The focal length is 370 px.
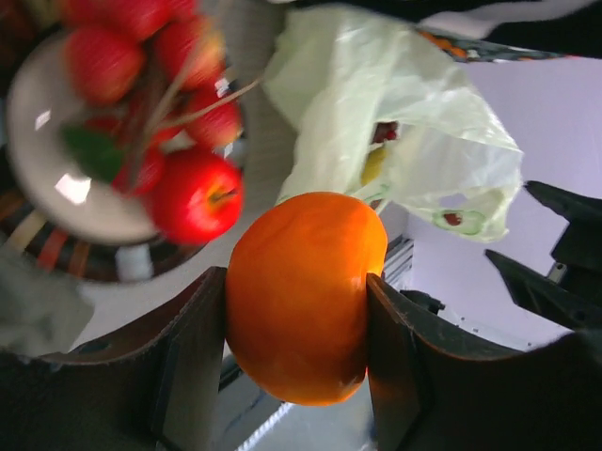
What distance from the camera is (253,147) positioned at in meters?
0.411

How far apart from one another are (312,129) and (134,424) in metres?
0.301

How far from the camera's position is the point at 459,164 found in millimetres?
527

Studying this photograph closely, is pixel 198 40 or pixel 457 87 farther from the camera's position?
pixel 457 87

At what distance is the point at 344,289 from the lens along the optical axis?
0.384 feet

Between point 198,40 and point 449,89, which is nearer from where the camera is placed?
point 198,40

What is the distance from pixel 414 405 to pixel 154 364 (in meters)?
0.053

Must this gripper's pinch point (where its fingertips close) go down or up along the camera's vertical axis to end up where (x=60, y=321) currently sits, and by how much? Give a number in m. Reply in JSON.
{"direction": "down", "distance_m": 0.043}

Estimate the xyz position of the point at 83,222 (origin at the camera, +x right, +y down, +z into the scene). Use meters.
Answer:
(-0.155, -0.004, 0.260)

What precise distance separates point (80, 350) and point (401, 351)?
6.7cm

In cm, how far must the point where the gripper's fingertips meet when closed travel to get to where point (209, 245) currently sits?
25.1

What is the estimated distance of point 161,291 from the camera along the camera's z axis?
1.124ft

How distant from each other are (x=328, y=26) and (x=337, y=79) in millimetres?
69

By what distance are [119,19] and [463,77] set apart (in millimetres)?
367

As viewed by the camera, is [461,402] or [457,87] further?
[457,87]

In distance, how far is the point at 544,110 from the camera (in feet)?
2.451

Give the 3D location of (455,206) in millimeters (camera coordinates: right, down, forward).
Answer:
(174, -24, 416)

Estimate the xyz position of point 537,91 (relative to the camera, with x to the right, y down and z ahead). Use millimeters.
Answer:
(481, -278, 745)

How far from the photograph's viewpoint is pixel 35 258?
227 mm

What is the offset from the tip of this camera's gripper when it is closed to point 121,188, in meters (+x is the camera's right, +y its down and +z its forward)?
(-0.104, -0.042, 0.069)

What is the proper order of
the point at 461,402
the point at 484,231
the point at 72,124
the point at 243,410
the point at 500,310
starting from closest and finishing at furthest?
the point at 461,402
the point at 72,124
the point at 484,231
the point at 243,410
the point at 500,310

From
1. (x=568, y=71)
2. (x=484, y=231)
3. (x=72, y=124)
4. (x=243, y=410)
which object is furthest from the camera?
(x=568, y=71)

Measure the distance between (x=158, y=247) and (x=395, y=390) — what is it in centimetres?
26.2

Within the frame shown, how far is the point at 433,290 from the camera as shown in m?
0.981

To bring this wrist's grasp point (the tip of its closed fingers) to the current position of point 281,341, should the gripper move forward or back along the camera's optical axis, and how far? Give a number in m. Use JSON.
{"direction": "back", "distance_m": 0.034}

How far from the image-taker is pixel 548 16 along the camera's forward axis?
0.270 metres

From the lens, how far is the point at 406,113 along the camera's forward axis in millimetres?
407
